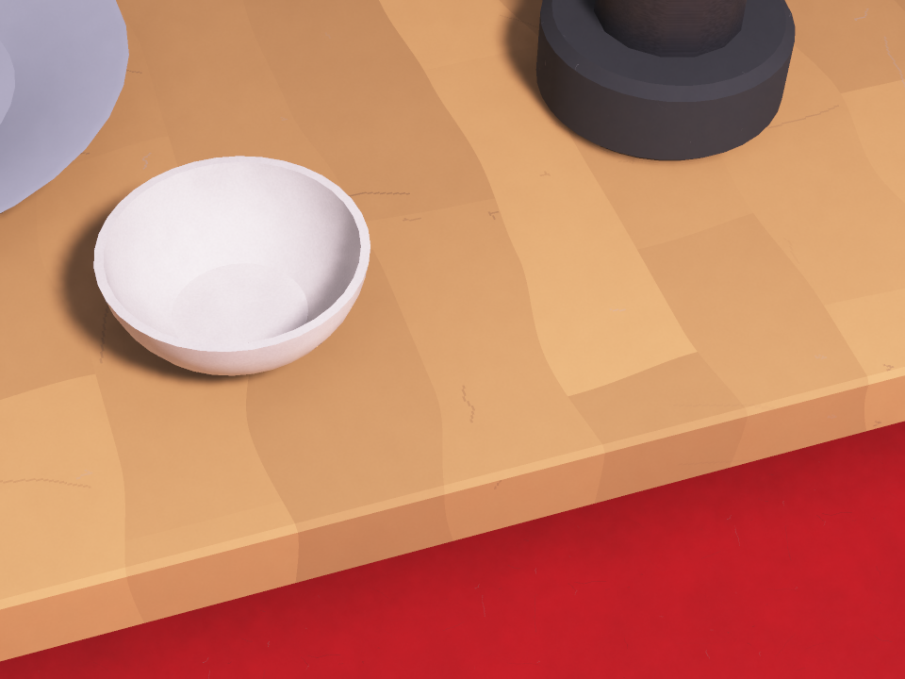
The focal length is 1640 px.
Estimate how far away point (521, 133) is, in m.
0.605
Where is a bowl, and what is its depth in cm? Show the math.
Pixel: (233, 263)
Endpoints: (94, 265), (368, 265)
Size in the image = 368 − 94 = 274 px
Physical size ≈ 8.5 cm
Distance from the camera = focal length × physical size ÷ size in the image = 1640 × 8.5 ÷ 274 = 50.9 cm
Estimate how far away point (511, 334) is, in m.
0.539
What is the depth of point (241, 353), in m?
0.489
